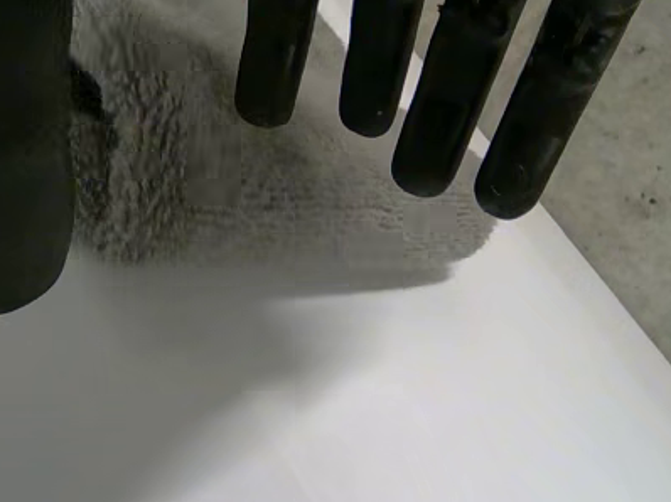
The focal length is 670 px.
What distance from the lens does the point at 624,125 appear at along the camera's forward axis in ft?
2.037

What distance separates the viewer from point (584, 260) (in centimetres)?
62.5

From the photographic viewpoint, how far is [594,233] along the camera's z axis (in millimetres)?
641

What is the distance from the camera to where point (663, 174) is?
61.0 cm

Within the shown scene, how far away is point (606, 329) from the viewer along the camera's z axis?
1.707 feet

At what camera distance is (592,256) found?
64.4 centimetres

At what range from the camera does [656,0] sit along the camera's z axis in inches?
23.57

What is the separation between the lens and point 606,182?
0.632 metres
